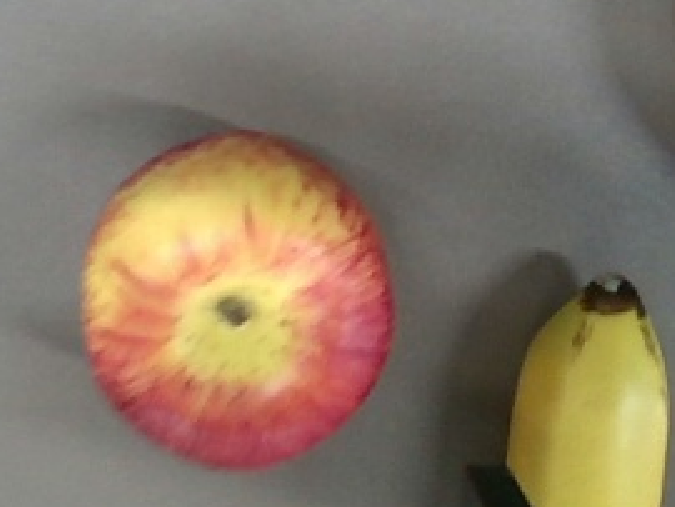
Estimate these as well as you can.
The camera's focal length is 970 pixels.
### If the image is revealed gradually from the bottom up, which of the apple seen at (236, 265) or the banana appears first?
the banana

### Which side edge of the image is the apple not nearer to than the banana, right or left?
right

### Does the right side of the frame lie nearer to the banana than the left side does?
yes

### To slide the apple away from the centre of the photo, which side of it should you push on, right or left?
right

